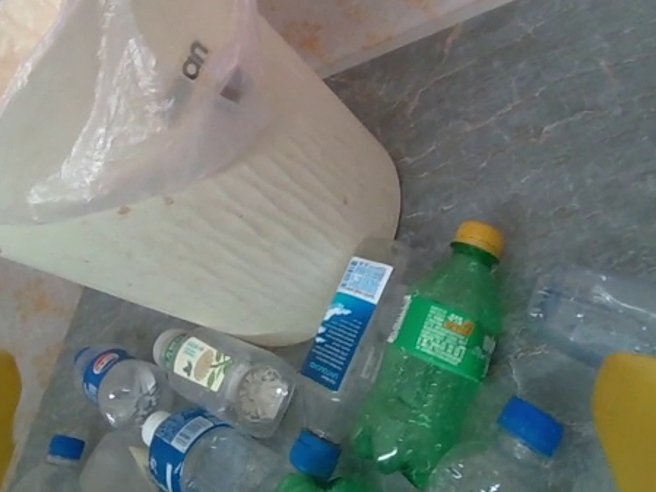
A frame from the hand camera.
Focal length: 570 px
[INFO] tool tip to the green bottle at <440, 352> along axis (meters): 0.18
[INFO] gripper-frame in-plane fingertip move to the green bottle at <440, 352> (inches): right 3, down 7
